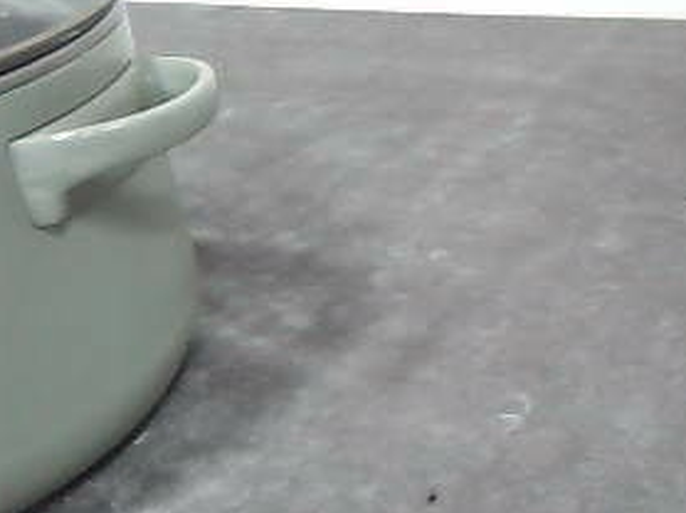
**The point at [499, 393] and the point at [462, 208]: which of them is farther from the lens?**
The point at [462, 208]

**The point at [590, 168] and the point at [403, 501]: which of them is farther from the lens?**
The point at [590, 168]

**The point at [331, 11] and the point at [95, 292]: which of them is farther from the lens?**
The point at [331, 11]

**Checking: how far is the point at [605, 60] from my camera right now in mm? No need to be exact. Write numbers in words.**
Seven hundred millimetres

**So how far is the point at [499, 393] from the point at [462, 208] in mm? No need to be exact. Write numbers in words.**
One hundred sixty-one millimetres

